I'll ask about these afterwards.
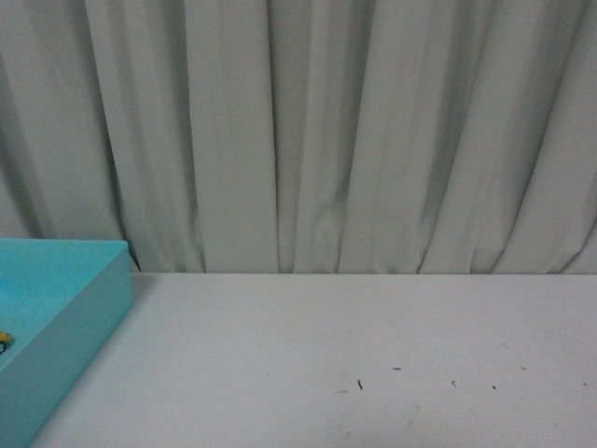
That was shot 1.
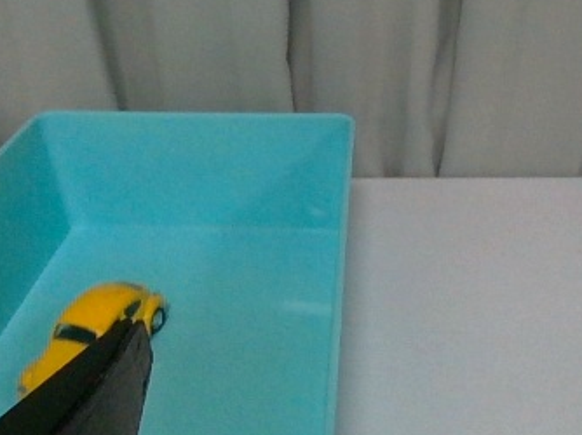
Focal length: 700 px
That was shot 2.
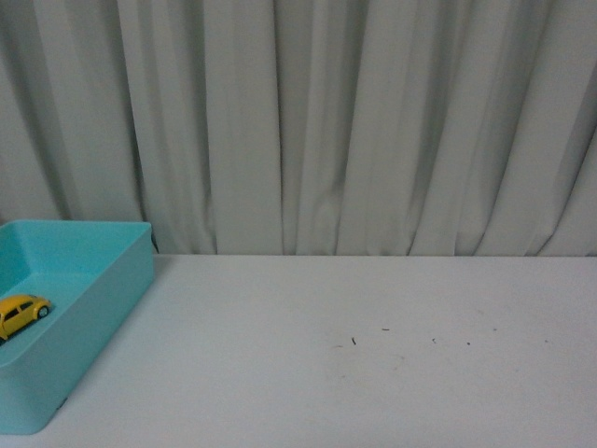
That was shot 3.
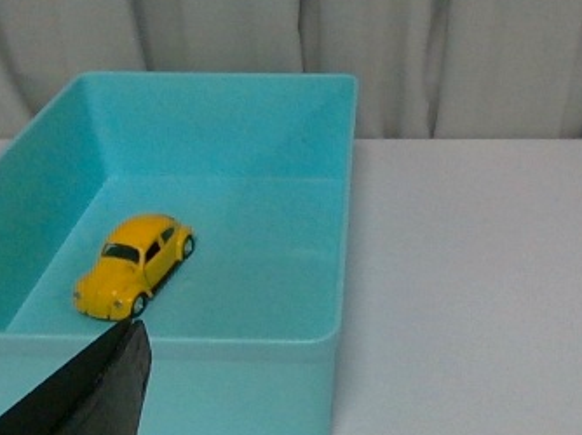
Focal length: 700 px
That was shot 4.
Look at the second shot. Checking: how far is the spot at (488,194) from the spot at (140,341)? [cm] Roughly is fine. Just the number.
55

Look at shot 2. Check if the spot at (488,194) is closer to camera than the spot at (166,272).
no

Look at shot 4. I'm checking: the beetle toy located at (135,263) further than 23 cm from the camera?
yes

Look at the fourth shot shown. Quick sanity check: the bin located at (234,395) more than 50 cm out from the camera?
no

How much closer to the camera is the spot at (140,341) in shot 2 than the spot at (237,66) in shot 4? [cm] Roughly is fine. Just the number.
53

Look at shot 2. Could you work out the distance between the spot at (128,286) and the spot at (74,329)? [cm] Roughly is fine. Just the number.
5

